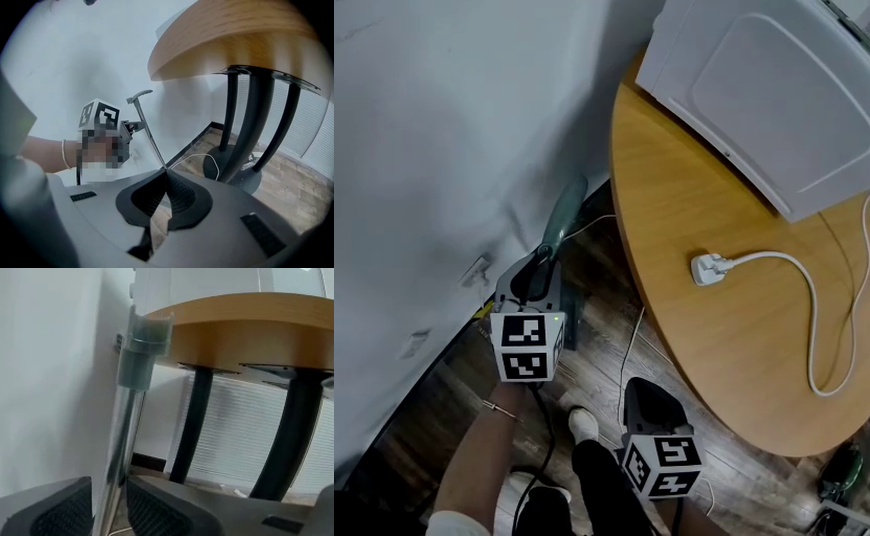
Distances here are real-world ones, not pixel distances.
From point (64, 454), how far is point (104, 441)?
218 millimetres

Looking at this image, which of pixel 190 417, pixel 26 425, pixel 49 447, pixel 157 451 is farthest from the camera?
pixel 157 451

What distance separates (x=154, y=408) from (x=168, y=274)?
79.1 cm

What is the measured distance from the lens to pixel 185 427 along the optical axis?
679 mm

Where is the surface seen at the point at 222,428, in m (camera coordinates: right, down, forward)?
(0.384, 0.178, 1.116)

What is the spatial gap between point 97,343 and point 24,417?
0.748 ft

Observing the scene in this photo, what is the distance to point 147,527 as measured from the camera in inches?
3.16

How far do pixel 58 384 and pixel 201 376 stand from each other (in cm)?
54.0

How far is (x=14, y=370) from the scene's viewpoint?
4.39 inches

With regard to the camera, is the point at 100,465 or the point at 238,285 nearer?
the point at 238,285

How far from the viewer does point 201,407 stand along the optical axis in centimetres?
65.8

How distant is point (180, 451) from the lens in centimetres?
68.4

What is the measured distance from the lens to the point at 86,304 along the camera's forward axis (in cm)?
23.1

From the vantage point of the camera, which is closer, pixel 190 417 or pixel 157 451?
pixel 190 417

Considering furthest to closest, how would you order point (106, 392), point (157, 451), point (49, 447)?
point (157, 451) > point (106, 392) > point (49, 447)

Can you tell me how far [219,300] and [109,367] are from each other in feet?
1.107

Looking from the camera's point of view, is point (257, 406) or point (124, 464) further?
point (257, 406)

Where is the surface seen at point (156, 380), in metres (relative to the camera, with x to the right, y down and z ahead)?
(-0.063, -0.130, 0.962)

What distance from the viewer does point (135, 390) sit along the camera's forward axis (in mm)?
80

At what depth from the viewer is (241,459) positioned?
1.178 m

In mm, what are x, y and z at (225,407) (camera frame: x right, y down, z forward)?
(395, 38, 1095)

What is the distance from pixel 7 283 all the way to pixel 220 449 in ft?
4.162

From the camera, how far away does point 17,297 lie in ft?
0.305
